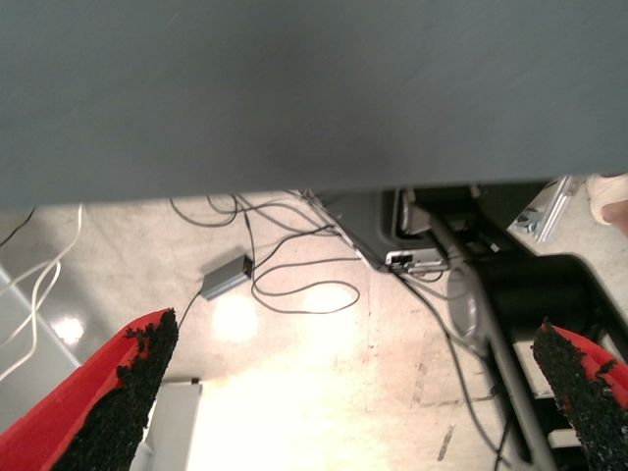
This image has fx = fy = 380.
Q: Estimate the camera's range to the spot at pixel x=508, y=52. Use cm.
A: 18.1
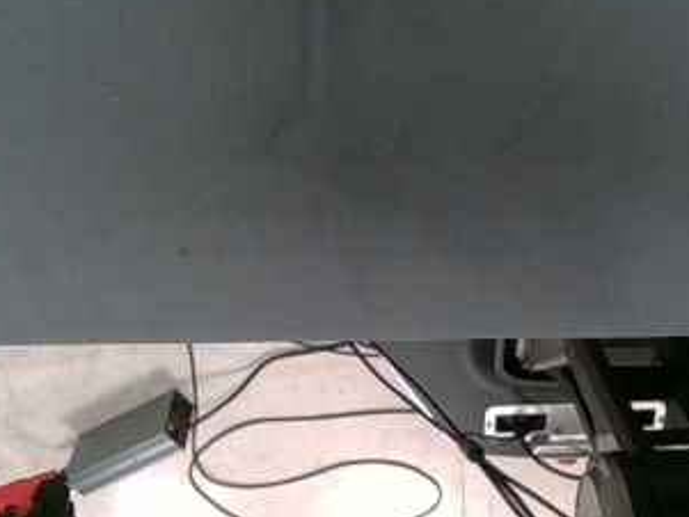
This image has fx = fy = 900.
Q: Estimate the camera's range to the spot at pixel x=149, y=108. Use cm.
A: 20.4
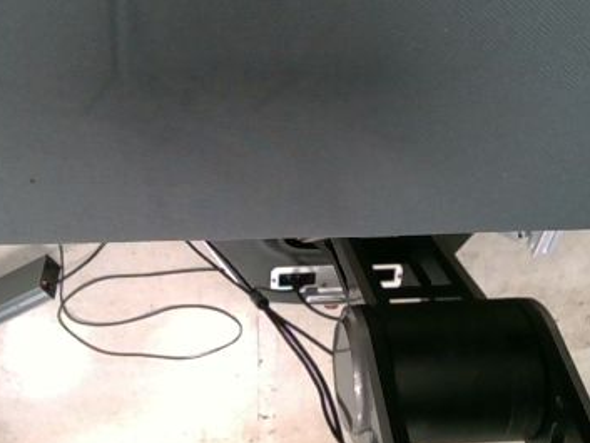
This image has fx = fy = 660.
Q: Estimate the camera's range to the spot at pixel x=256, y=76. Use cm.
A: 20.3
